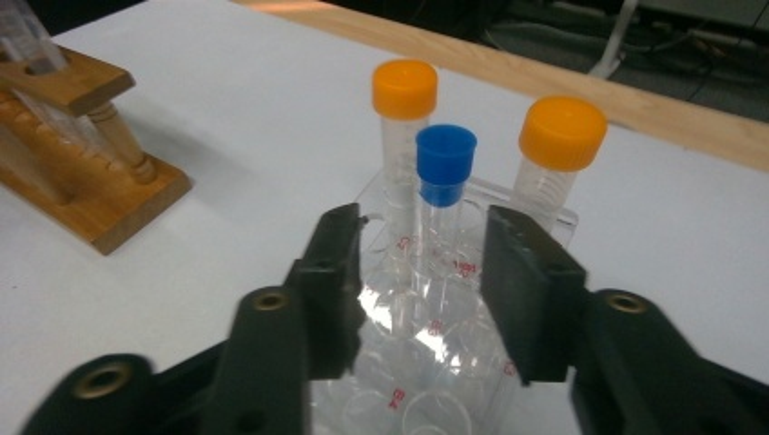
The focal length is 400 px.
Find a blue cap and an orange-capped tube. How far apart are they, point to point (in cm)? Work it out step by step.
Blue cap: pixel (447, 142), depth ≈ 10.6 cm
Orange-capped tube: pixel (564, 124), depth ≈ 10.2 cm
Gap in the image plane ≈ 3.1 cm
Depth gap = 10.6 - 10.2 = 0.4 cm
Total distance = √(gap in the image plane² + depth gap²) = √(3.1² + 0.4²) = 3.1 cm
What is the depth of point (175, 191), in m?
0.256
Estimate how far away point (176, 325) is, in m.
0.200
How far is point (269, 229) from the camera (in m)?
0.241
